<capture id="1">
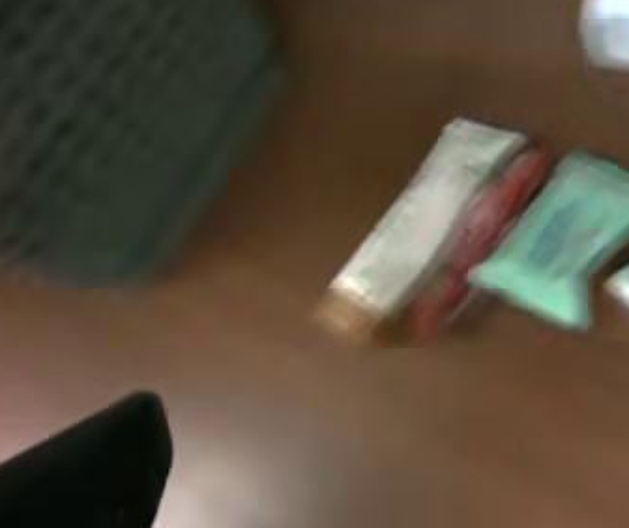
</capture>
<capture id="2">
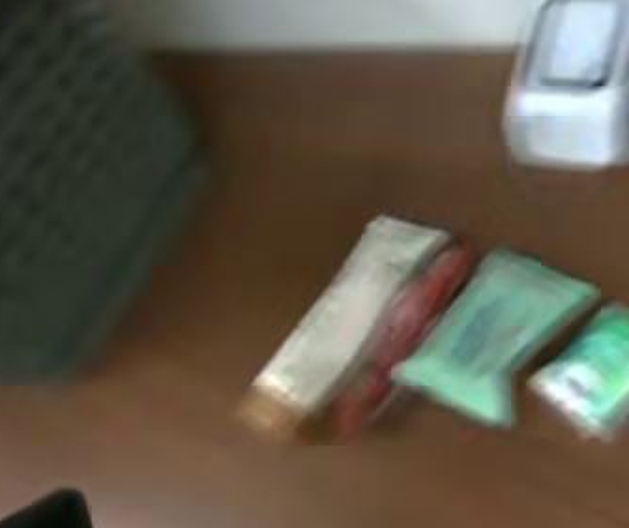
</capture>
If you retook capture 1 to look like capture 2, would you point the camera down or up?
up

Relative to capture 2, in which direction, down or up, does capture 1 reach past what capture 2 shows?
down

